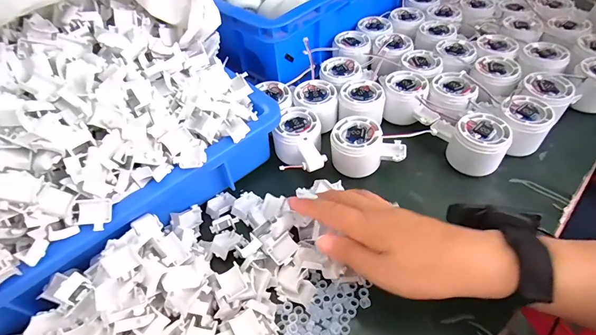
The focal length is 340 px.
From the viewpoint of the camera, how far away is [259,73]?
507mm

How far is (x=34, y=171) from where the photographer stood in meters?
0.277

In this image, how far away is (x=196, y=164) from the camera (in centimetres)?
31.2

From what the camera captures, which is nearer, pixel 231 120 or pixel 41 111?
pixel 41 111

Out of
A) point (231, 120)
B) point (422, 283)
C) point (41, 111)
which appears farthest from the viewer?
point (231, 120)

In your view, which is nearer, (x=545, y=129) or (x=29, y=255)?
(x=29, y=255)

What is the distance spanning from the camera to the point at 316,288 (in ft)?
1.033

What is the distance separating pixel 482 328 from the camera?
28.4 centimetres

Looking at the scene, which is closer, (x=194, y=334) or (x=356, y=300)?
(x=194, y=334)

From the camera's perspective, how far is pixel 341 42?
518 millimetres

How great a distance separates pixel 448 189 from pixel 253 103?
24.6cm

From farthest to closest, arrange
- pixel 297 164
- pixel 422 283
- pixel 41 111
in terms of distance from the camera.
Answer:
1. pixel 297 164
2. pixel 41 111
3. pixel 422 283

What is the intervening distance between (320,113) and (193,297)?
0.252m

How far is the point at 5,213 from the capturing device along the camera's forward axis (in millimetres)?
254

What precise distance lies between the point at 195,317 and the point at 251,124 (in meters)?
0.188

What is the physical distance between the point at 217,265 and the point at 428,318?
203 millimetres

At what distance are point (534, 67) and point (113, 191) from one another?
0.524m

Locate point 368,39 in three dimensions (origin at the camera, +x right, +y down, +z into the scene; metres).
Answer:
(0.108, -0.197, 0.518)

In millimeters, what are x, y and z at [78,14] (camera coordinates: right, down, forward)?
(-213, -149, 325)

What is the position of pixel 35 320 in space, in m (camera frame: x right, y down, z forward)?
(-0.209, 0.122, 0.267)

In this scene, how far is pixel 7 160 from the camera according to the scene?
268mm

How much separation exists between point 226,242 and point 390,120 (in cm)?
26.9

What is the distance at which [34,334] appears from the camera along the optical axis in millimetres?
259
